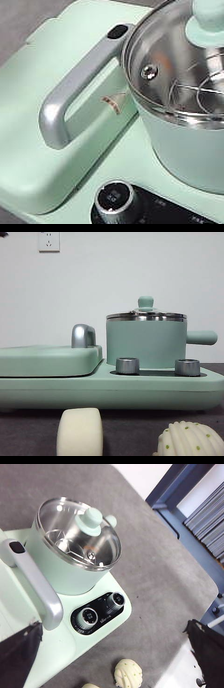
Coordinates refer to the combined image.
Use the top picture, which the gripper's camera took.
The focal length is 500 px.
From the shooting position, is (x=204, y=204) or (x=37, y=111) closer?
(x=204, y=204)

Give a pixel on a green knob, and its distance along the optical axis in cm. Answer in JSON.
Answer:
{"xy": [219, 16], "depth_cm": 34.0}

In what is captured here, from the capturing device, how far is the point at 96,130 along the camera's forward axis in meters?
0.45

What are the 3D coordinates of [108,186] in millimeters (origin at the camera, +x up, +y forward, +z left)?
(-60, 413, 3)

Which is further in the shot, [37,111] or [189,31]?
[37,111]

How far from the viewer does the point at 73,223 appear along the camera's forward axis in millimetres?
421

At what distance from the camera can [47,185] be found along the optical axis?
1.383 feet

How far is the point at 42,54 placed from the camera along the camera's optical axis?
1.779ft

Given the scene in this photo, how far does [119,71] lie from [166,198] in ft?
0.42

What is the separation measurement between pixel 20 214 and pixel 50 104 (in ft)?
0.35

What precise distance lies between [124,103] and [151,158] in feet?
0.19

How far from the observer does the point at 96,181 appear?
17.39 inches

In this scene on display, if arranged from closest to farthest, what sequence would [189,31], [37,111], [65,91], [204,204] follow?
1. [189,31]
2. [204,204]
3. [65,91]
4. [37,111]

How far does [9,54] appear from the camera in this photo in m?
0.72

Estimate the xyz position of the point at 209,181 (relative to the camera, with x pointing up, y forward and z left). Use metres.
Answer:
(-0.052, 0.390, -0.075)

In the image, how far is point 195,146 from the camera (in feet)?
1.20

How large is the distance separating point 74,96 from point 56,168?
0.06m

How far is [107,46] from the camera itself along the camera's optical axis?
0.46 m
